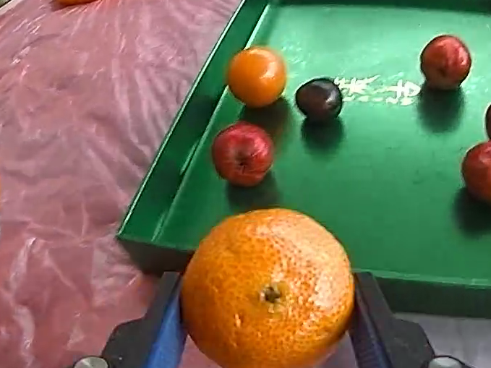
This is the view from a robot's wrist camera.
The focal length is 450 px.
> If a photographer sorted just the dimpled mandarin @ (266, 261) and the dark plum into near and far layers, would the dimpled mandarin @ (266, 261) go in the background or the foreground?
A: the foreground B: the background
A
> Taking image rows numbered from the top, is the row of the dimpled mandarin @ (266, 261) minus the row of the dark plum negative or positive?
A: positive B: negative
A
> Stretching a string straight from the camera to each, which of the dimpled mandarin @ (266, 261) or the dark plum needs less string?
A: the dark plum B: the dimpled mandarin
B
